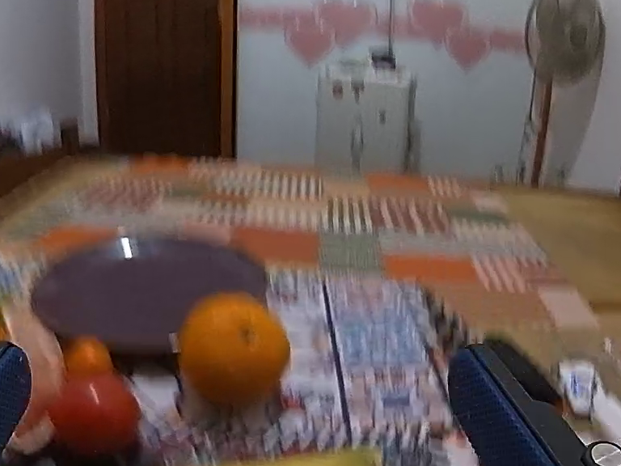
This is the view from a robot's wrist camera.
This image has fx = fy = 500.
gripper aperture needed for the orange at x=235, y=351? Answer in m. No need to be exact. Edge to edge, the orange at x=235, y=351 spans 0.06 m.
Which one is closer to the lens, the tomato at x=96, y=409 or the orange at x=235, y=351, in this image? Of the orange at x=235, y=351 and the tomato at x=96, y=409, the one nearer the lens is the tomato.
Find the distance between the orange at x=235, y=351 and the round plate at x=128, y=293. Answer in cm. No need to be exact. The estimated distance from the round plate at x=128, y=293 to the orange at x=235, y=351 is 17 cm.
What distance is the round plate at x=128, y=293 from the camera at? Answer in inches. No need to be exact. The z-distance from the camera to the round plate at x=128, y=293 is 16 in.
